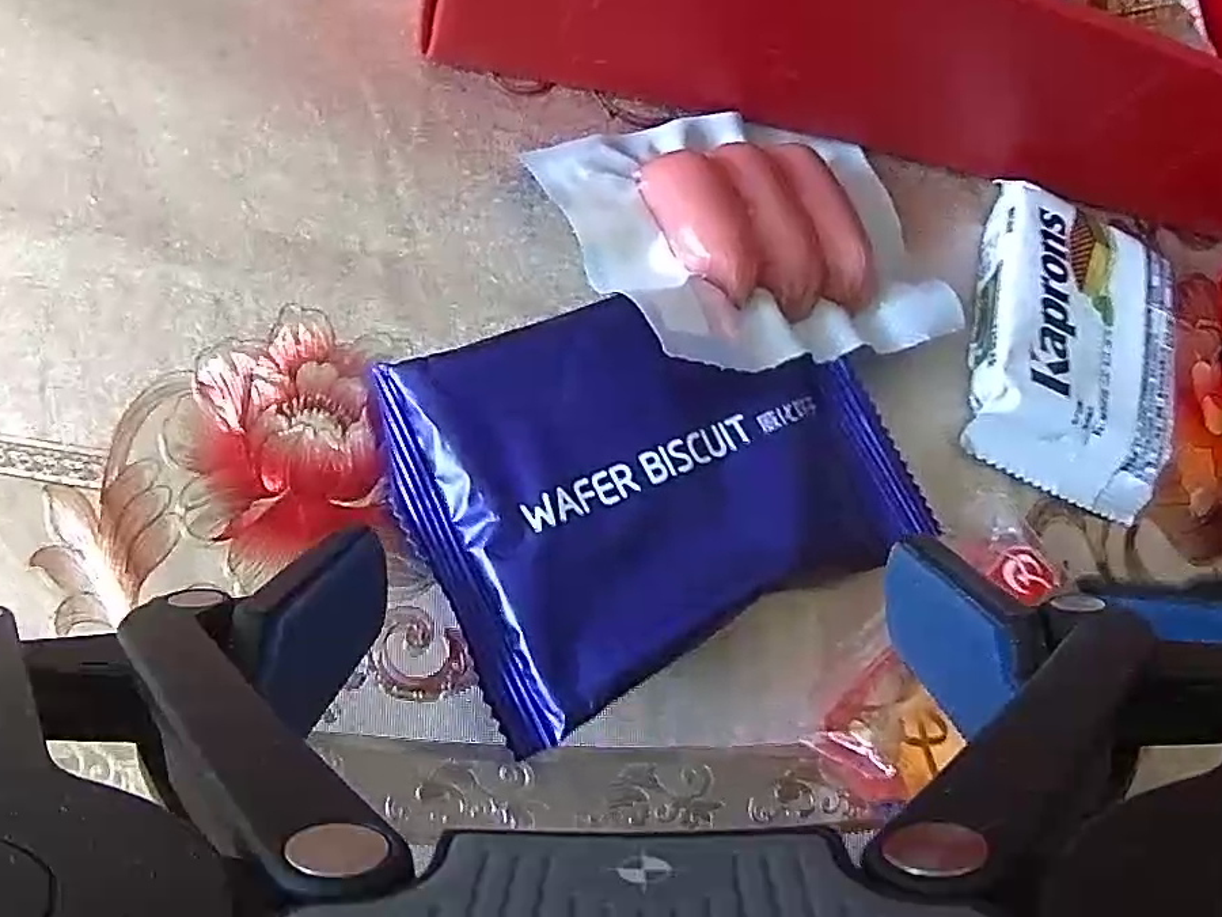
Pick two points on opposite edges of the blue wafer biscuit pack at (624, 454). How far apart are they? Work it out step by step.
Real size ≈ 6.7 cm
Edge pixels: (550, 318), (719, 628)
Apparent size = √((719 − 550)² + (628 − 318)²) = 353 px
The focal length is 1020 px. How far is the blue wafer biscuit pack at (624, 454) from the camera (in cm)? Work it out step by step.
Distance = focal length × real size / apparent size = 1020 × 6.7 / 353 = 19.4 cm
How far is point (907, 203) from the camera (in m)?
0.25
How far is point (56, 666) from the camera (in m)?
0.08
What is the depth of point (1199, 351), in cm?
26.6
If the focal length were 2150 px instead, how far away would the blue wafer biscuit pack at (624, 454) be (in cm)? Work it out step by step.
Distance = focal length × real size / apparent size = 2150 × 6.7 / 353 = 40.8 cm
